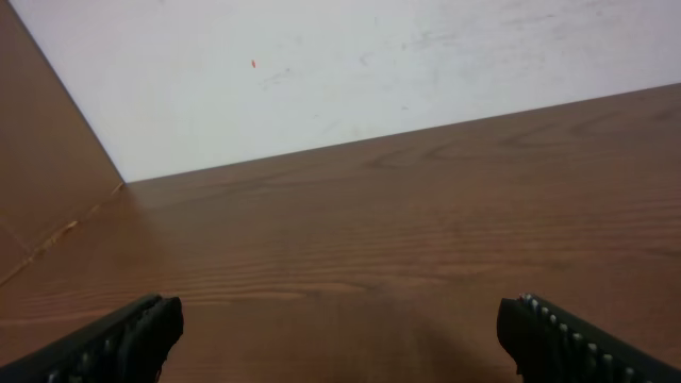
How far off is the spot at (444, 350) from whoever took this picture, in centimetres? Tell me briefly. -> From where the picture was taken, the spot at (444, 350) is about 25.4 cm away.
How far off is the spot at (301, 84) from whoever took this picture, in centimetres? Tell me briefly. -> From where the picture was taken, the spot at (301, 84) is about 57.2 cm away.
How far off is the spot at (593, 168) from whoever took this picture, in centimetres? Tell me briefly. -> From where the picture was taken, the spot at (593, 168) is about 39.4 cm away.
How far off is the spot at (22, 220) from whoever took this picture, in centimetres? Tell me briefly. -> From where the picture was taken, the spot at (22, 220) is about 50.7 cm away.
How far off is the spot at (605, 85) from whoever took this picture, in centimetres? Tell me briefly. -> From where the picture was taken, the spot at (605, 85) is about 53.9 cm away.
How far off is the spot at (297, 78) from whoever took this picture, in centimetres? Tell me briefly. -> From where the picture was taken, the spot at (297, 78) is about 56.6 cm away.
